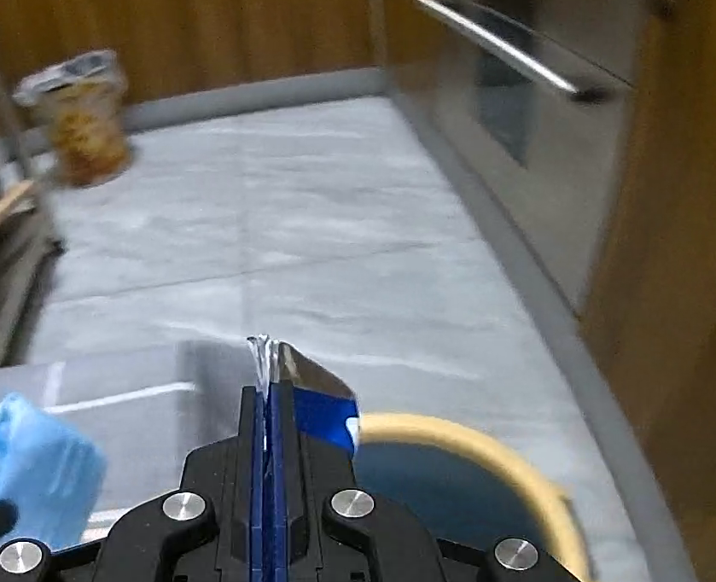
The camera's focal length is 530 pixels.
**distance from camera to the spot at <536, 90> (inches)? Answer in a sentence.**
Looking through the camera, the spot at <536, 90> is about 25.2 in away.

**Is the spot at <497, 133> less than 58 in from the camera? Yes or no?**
Yes

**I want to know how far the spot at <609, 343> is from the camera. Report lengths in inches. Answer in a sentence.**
From where the picture was taken, the spot at <609, 343> is about 22.7 in away.

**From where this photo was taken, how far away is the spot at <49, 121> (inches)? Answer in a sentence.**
The picture puts the spot at <49, 121> at a depth of 41.8 in.

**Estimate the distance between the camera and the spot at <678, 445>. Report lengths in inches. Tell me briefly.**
The spot at <678, 445> sits 17.7 in from the camera.

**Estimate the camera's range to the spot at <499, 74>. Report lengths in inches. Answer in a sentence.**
Looking through the camera, the spot at <499, 74> is about 28.9 in away.

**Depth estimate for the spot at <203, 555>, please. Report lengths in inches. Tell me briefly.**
The spot at <203, 555> is at a depth of 2.8 in.

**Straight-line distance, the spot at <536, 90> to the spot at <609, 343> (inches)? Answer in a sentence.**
The spot at <609, 343> lies at a distance from the spot at <536, 90> of about 13.2 in.

